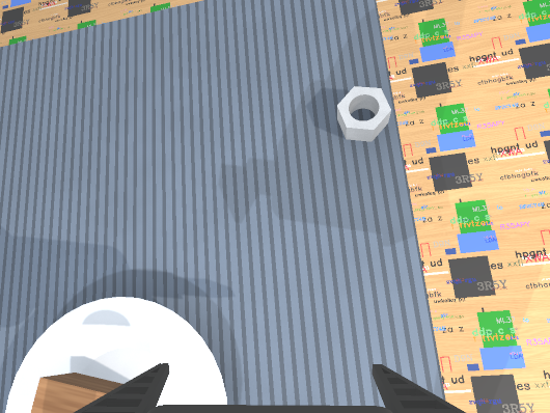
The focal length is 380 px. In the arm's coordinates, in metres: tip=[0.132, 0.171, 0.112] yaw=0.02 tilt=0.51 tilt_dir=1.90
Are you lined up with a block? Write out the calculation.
Block: at (65, 396)
Going straight down, the gripper lands at: (288, 359)
Gap right in the picture ≈ -0.134 m
Gap up in the picture ≈ -0.022 m
Picture right, in the arm's axes = (cos(yaw), sin(yaw)) = (cos(0.02), sin(0.02)) = (1.000, 0.020)
Picture up, in the arm's axes = (-sin(yaw), cos(yaw)) = (-0.020, 1.000)
Move = gap right × picture right + gap up × picture up = -0.134 × (1.000, 0.020) + (-0.022) × (-0.020, 1.000) = (-0.134, -0.025) m
Goal = tip + move = (0.132, 0.171) + (-0.134, -0.025) = (-0.002, 0.146) m
Length of the move = √((-0.134)² + (-0.025)²) = 0.136 m
Lined up (within 0.02 m)? 0.136 ≥ 0.02, so no
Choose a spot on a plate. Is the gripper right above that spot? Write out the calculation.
Plate: at (105, 354)
Going straight down, the gripper lands at: (288, 359)
Gap right in the picture ≈ -0.132 m
Gap up in the picture ≈ 0.001 m
Picture right, in the arm's axes = (cos(yaw), sin(yaw)) = (cos(0.02), sin(0.02)) = (1.000, 0.020)
Picture up, in the arm's axes = (-sin(yaw), cos(yaw)) = (-0.020, 1.000)
Move = gap right × picture right + gap up × picture up = -0.132 × (1.000, 0.020) + 0.001 × (-0.020, 1.000) = (-0.132, -0.002) m
Goal = tip + move = (0.132, 0.171) + (-0.132, -0.002) = (0.000, 0.169) m
Length of the move = √((-0.132)² + (-0.002)²) = 0.132 m
Lined up (within 0.02 m)? 0.132 ≥ 0.02, so no
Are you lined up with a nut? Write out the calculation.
Nut: at (363, 102)
Going straight down, the gripper lands at: (288, 359)
Gap right in the picture ≈ 0.057 m
Gap up in the picture ≈ 0.180 m
Picture right, in the arm's axes = (cos(yaw), sin(yaw)) = (cos(0.02), sin(0.02)) = (1.000, 0.020)
Picture up, in the arm's axes = (-sin(yaw), cos(yaw)) = (-0.020, 1.000)
Move = gap right × picture right + gap up × picture up = 0.057 × (1.000, 0.020) + 0.180 × (-0.020, 1.000) = (0.053, 0.181) m
Goal = tip + move = (0.132, 0.171) + (0.053, 0.181) = (0.185, 0.352) m
Length of the move = √(0.053² + 0.181²) = 0.189 m
Lined up (within 0.02 m)? 0.189 ≥ 0.02, so no
